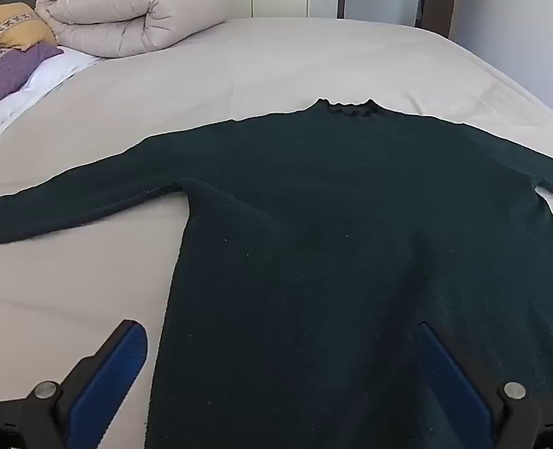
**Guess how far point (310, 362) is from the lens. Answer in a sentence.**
The distance from the camera to point (310, 362) is 18.8 centimeters.

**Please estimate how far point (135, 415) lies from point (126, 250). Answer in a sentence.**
Point (135, 415) and point (126, 250) are 15.4 centimeters apart.

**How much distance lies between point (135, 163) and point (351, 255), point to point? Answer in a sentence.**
The distance from point (135, 163) to point (351, 255) is 27.7 centimeters.

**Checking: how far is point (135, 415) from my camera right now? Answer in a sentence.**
The camera is separated from point (135, 415) by 17.3 centimeters.

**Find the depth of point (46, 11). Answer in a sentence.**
Seen from the camera, point (46, 11) lies at a depth of 77.5 centimeters.

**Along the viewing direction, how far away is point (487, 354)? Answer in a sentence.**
Seen from the camera, point (487, 354) lies at a depth of 18.6 centimeters.

